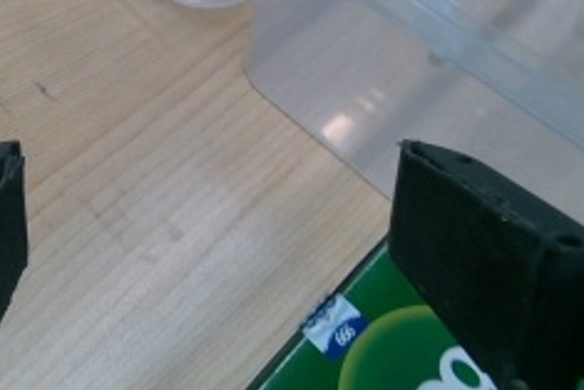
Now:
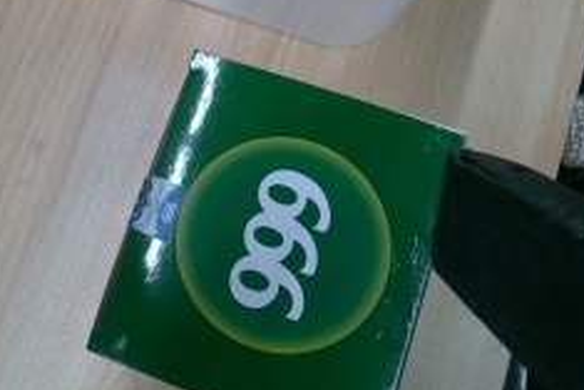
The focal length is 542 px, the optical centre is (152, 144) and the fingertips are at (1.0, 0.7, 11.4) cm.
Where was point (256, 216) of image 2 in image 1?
[431, 382]
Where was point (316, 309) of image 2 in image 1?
out of view
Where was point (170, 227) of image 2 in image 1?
[341, 350]
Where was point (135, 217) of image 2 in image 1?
[308, 325]
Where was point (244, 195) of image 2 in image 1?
[426, 355]
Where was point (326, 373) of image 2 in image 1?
out of view
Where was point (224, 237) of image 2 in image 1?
[394, 386]
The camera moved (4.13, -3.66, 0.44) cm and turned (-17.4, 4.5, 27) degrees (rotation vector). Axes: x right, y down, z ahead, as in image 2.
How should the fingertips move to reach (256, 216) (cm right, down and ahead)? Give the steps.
Same point in image 1: (431, 382)
Lens distortion: small
Without the rotation = (431, 382) rotated by (17.4, -4.5, -27) degrees = (403, 78)
Shift in x = 403 − 256 = 147 px
Pixels from centre = 403 − 152 = 251 px
Depth = (focal length × move right − pixels from centre × move ahead) ÷ shift = (542 × 4.13 − 251 × 0.44) ÷ 147 = (2238.46 − 110.44) ÷ 147 = 2128.02 ÷ 147 = 14.5 cm
Right of the camera = (x − centre x) × depth ÷ focal length = (256 − 152) × 14.5 ÷ 542 = 2.8 cm
Down from the camera = (y − centre y) × depth ÷ focal length = (216 − 144) × 14.5 ÷ 542 = 1.9 cm
From the fingertips = (right, down, depth) − fingertips = (2.8, 1.9, 14.5) − (1.0, 0.7, 11.4) = (1.8, 1.2, 3.1) cm
Would closing now pinch that exact spot? no
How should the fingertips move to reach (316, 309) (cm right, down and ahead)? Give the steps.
Same point in image 1: out of view, so can't triangulate
Depth ≈ 13.5 cm
Right of the camera = (x − centre x) × depth ÷ focal length = (316 − 152) × 13.5 ÷ 542 = 4.1 cm
Down from the camera = (y − centre y) × depth ÷ focal length = (309 − 144) × 13.5 ÷ 542 = 4.1 cm
From the fingertips = (right, down, depth) − fingertips = (4.1, 4.1, 13.5) − (1.0, 0.7, 11.4) = (3.1, 3.4, 2.1) cm
Would closing now pinch that exact spot? no
